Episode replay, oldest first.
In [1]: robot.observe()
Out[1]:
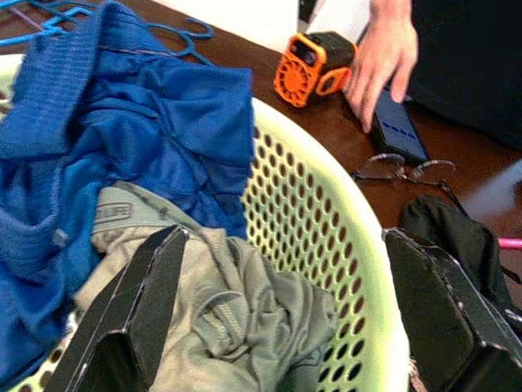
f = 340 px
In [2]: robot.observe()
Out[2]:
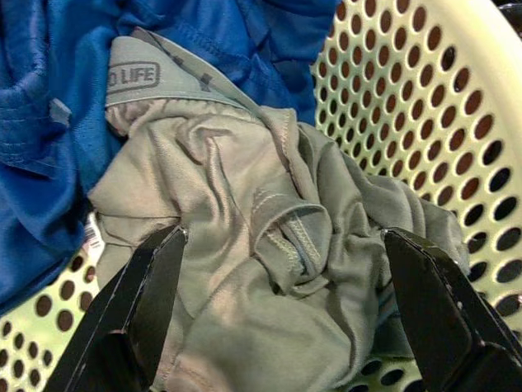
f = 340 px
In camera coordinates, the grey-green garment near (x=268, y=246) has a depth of 128 millimeters.
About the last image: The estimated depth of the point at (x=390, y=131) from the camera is 213 millimeters.
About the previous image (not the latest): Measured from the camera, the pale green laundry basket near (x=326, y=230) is 233 millimeters away.
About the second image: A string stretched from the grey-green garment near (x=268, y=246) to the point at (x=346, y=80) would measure 154 millimeters.
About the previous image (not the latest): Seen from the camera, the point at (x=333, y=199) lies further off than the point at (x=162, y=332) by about 133 millimeters.
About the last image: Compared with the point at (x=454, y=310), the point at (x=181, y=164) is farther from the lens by 66 millimeters.
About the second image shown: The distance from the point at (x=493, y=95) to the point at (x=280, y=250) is 99 millimeters.
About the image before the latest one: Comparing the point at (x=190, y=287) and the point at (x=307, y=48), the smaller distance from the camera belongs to the point at (x=190, y=287).
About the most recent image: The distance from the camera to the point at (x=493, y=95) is 127 millimeters.
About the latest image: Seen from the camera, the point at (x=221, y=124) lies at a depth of 142 millimeters.
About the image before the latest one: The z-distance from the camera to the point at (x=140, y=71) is 234 millimeters.
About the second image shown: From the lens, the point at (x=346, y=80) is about 232 millimeters away.
